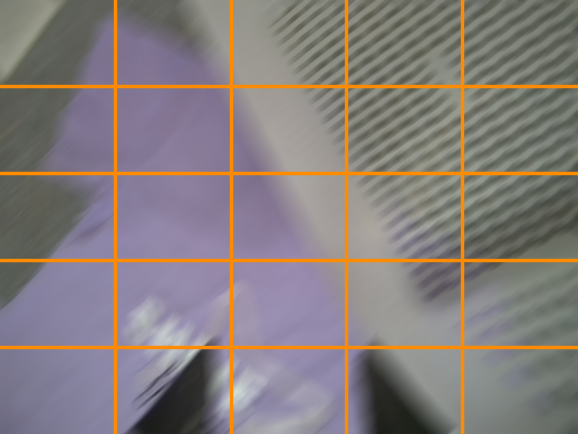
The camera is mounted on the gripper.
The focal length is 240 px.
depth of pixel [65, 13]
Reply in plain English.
The camera's distance to pixel [65, 13] comes out to 273 mm.
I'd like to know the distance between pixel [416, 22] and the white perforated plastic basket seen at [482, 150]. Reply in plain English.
As the crow flies, pixel [416, 22] to the white perforated plastic basket seen at [482, 150] is 103 mm.
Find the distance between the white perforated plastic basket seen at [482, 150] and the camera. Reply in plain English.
The depth of the white perforated plastic basket seen at [482, 150] is 176 mm.
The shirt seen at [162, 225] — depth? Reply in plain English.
Relative to the camera, the shirt seen at [162, 225] sits at a depth of 240 mm.
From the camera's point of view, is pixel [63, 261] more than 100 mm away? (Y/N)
Y
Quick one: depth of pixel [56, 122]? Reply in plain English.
Pixel [56, 122] lies at roughly 272 mm from the camera.
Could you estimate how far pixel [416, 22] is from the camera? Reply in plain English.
The distance between the lens and pixel [416, 22] is 186 mm.
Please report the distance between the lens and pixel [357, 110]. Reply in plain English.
Seen from the camera, pixel [357, 110] lies at a depth of 199 mm.
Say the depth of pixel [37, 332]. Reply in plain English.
From where the picture was taken, pixel [37, 332] is about 272 mm away.
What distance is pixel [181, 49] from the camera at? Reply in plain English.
Seen from the camera, pixel [181, 49] lies at a depth of 239 mm.
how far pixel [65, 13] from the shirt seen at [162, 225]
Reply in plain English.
The estimated distance from the shirt seen at [162, 225] to pixel [65, 13] is 258 mm.
